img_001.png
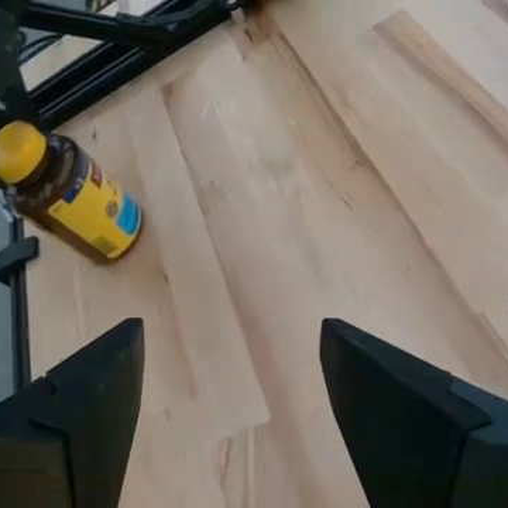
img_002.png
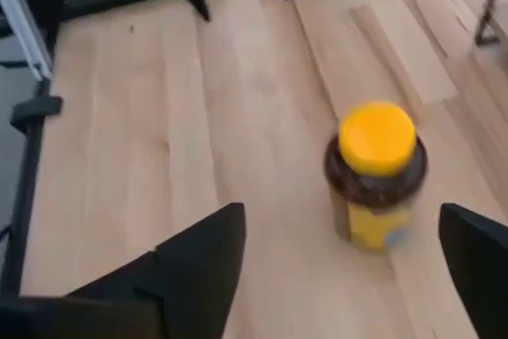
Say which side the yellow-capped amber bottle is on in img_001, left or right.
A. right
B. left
B. left
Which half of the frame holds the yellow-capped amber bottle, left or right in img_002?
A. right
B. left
A. right
